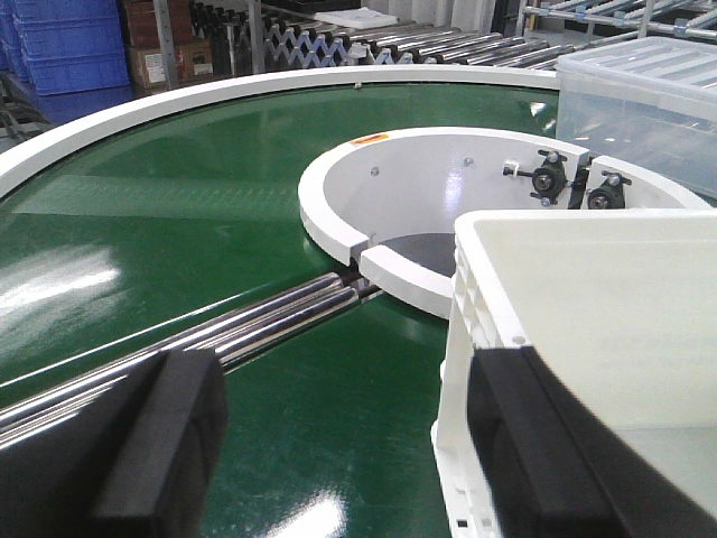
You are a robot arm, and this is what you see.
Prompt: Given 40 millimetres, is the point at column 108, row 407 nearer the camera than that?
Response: No

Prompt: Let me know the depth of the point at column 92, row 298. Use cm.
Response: Estimated at 69.9 centimetres.

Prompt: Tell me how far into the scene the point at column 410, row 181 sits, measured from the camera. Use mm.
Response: 1159 millimetres or so.

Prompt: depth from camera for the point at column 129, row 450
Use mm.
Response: Approximately 90 millimetres.

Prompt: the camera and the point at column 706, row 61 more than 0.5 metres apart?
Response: Yes

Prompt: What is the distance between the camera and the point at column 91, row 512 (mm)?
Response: The point at column 91, row 512 sits about 78 millimetres away.

